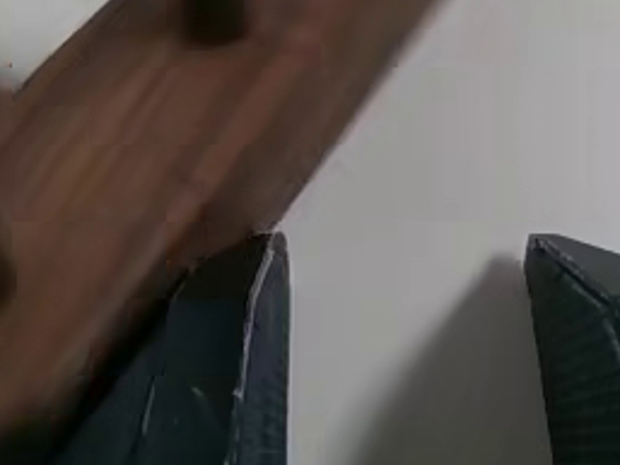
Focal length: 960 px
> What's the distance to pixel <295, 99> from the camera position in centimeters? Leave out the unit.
9.6
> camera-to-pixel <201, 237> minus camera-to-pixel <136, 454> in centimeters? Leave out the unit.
2.4
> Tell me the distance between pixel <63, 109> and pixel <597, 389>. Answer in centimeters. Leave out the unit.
5.6
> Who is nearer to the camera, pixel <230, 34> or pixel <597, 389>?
pixel <597, 389>
